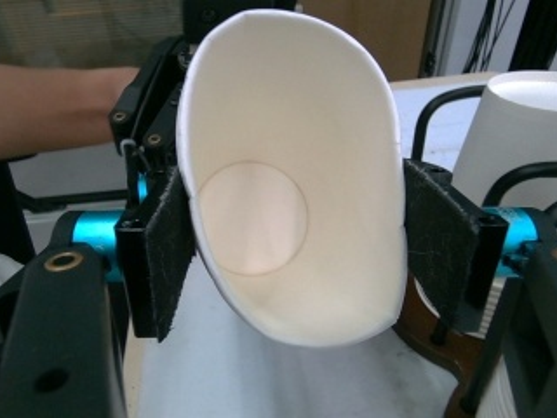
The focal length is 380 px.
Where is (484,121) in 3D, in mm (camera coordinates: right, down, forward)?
(94, -40, 175)

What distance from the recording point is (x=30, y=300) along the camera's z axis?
0.196 ft

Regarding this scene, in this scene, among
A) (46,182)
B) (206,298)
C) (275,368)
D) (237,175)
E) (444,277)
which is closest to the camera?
(444,277)

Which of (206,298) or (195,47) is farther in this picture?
(206,298)

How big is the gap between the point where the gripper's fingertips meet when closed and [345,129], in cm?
4.1

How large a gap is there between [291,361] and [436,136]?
1.112ft

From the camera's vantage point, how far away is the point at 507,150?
0.166m

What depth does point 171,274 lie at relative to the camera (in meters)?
0.084

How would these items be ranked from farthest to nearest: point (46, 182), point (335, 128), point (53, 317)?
point (46, 182) → point (335, 128) → point (53, 317)

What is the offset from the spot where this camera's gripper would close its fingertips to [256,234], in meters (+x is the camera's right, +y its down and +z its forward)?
(-0.013, 0.002, 0.040)

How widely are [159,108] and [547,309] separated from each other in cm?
16.6

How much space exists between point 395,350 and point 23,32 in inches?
78.02

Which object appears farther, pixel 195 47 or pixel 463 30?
pixel 463 30

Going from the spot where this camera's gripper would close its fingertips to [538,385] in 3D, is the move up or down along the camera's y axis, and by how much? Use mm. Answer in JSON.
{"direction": "down", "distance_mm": 23}

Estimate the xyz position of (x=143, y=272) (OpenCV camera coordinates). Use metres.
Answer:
(-0.027, 0.013, 0.075)

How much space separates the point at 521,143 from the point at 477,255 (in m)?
0.110

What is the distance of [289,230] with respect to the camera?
6.05 inches

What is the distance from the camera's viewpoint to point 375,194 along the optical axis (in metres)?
0.118

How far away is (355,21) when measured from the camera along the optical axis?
5.986ft

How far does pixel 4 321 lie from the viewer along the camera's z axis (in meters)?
0.070

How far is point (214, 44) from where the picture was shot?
0.097 metres

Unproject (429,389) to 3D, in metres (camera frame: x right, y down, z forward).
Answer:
(0.082, 0.098, 0.207)

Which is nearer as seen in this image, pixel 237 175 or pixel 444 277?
pixel 444 277

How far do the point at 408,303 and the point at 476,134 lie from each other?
113mm

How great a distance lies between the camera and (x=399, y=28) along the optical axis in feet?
6.103

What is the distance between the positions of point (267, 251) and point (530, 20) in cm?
152.3

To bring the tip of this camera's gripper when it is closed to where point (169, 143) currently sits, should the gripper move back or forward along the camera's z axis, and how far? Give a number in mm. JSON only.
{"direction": "forward", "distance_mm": 46}
